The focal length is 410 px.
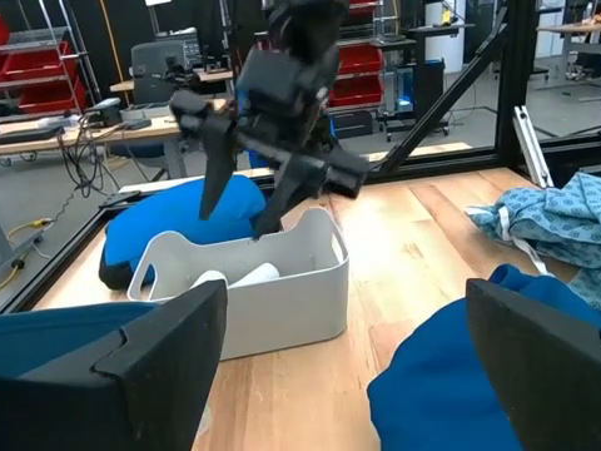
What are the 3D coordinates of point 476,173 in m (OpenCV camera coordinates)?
(0.323, -0.095, 0.732)

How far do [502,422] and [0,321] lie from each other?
0.301m

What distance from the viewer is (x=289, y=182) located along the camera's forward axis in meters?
0.350

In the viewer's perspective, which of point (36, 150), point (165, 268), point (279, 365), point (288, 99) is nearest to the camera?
point (288, 99)

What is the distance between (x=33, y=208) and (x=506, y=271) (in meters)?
3.696

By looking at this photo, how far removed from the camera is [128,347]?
68 mm

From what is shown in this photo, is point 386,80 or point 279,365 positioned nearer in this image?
point 279,365

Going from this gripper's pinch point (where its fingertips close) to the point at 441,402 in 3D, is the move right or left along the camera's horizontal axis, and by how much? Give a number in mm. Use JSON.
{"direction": "right", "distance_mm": 70}

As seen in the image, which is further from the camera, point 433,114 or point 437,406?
point 433,114

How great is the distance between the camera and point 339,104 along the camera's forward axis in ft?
12.002

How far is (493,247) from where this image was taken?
50.3cm

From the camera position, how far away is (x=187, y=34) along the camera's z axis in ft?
13.534

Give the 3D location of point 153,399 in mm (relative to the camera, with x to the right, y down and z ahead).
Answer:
(-24, 29, 68)

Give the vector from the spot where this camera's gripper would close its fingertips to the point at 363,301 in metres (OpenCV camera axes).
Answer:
(0.057, 0.064, 0.337)

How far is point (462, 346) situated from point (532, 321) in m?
0.197

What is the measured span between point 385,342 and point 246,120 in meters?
0.240

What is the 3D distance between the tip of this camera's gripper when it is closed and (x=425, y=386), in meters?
0.173

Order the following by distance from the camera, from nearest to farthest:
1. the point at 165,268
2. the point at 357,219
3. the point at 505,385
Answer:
the point at 505,385 → the point at 165,268 → the point at 357,219

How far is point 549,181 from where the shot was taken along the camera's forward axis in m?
0.646

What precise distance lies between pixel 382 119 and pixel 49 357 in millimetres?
3747

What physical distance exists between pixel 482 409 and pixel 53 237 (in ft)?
10.367

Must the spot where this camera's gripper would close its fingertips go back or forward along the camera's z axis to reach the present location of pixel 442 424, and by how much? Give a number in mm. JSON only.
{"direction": "forward", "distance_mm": 120}

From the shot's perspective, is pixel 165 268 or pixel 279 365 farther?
pixel 165 268

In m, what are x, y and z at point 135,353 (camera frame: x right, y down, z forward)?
(-0.026, 0.021, 0.066)

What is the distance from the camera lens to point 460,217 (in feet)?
1.935

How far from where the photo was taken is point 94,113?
6.792 ft

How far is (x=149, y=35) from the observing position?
13.617 ft
